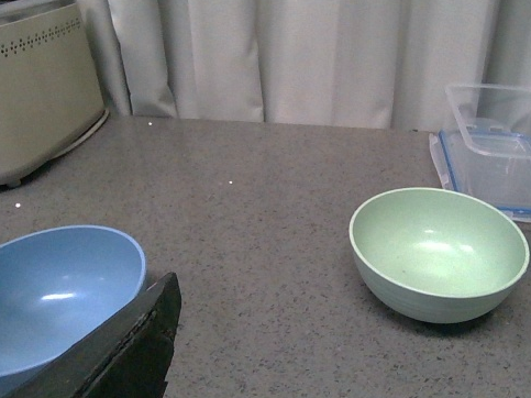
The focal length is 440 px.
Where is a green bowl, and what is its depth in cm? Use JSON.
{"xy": [439, 252], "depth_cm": 39.6}
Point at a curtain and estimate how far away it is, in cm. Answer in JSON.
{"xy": [325, 17], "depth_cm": 58.5}
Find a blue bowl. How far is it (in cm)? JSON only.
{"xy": [45, 297], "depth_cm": 34.9}
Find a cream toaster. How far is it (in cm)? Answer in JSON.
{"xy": [22, 83], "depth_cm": 50.7}
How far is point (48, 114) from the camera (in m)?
0.555
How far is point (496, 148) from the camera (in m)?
0.606
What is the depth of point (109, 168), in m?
0.561
